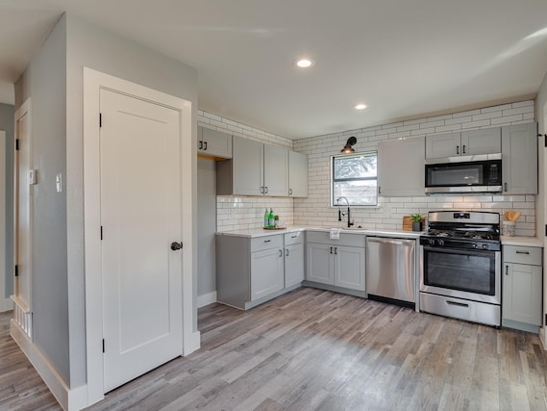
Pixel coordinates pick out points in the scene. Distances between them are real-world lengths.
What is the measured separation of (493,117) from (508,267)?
1778mm

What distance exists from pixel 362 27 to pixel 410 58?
2.12 ft

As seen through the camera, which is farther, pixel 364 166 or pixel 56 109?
pixel 364 166

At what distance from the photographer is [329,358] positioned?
8.25 ft

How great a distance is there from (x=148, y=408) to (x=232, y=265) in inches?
78.1

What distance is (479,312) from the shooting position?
3158 millimetres

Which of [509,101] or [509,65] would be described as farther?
[509,101]

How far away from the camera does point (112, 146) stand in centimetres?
208

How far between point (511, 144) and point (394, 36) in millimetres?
2155

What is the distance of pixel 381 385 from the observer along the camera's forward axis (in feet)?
7.00

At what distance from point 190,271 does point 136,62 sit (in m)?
1.68

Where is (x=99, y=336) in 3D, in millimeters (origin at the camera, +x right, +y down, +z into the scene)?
(-1150, 865, 2015)

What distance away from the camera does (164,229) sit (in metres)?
2.40

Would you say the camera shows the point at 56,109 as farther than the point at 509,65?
No

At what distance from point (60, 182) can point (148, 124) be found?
707 millimetres

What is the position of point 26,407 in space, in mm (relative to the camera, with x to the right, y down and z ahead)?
(-1581, 1292, 1958)

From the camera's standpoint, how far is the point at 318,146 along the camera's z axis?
16.9 ft

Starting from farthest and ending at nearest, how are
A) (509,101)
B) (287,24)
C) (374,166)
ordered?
(374,166), (509,101), (287,24)

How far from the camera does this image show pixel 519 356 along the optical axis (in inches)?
98.2

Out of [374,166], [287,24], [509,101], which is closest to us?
[287,24]

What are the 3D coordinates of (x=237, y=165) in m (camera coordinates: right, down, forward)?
(-0.46, -0.52, 3.91)

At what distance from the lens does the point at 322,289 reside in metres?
4.48

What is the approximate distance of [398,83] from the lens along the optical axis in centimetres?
291
